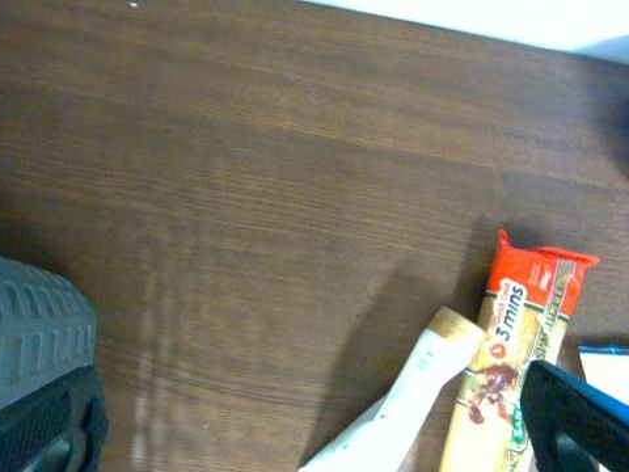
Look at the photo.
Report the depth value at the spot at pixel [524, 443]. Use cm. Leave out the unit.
39.0
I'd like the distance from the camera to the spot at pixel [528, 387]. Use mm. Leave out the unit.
95
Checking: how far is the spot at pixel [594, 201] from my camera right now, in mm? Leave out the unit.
458
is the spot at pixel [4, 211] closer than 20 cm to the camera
no
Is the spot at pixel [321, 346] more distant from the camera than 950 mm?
no
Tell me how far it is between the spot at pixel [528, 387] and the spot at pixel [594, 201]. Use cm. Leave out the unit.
45.0
